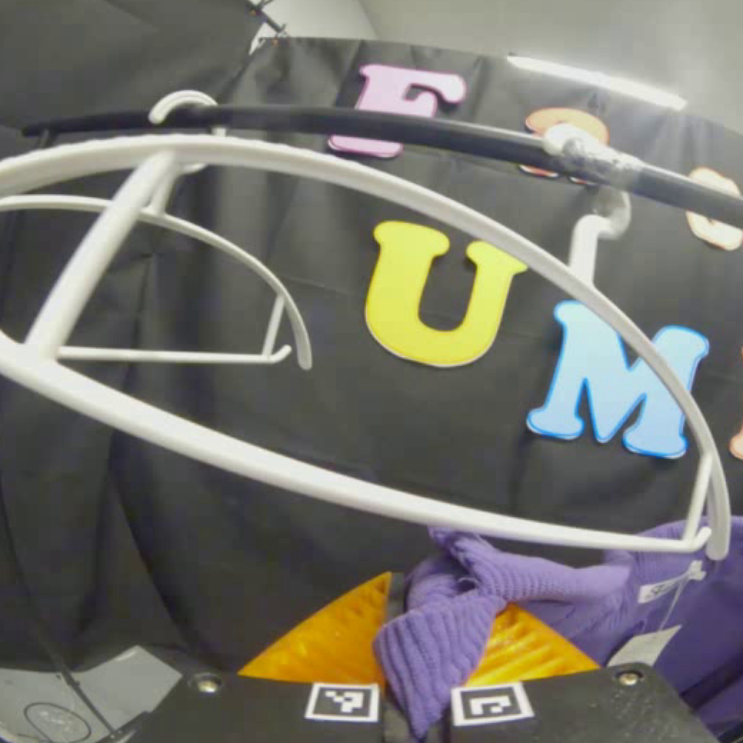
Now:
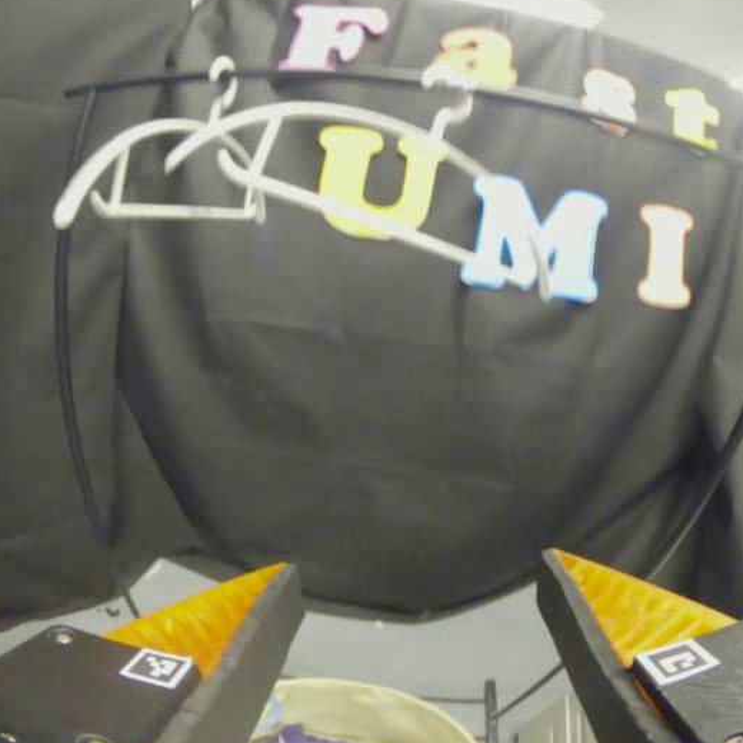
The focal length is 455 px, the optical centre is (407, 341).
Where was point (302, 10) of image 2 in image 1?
[368, 69]
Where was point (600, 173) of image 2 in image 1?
[701, 298]
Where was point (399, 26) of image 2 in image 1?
[477, 97]
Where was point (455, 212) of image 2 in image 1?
[528, 341]
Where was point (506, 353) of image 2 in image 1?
[568, 518]
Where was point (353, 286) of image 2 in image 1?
[395, 420]
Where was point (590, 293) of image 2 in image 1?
[677, 448]
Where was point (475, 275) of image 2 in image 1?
[544, 422]
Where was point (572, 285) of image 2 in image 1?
[657, 439]
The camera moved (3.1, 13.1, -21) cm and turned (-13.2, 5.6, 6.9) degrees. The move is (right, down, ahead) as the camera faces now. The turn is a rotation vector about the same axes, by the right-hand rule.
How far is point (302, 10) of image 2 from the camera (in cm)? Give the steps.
Same point in image 1: (368, 69)
Lens distortion: too large to triangulate
Depth by eye: about 102.3 cm
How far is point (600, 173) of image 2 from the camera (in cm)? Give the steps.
Same point in image 1: (701, 298)
Lens distortion: too large to triangulate
Depth by eye: about 108.7 cm
